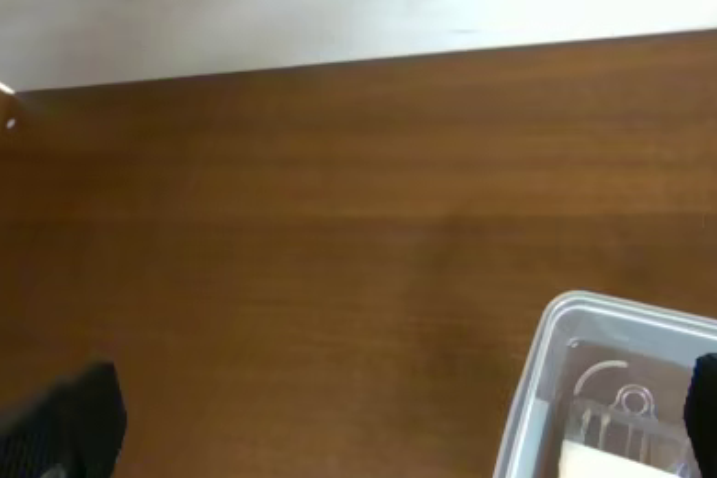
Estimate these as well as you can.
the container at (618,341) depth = 39.2 cm
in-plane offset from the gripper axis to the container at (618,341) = Right by 13.7 cm / down by 19.7 cm
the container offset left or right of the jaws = Right by 13.7 cm
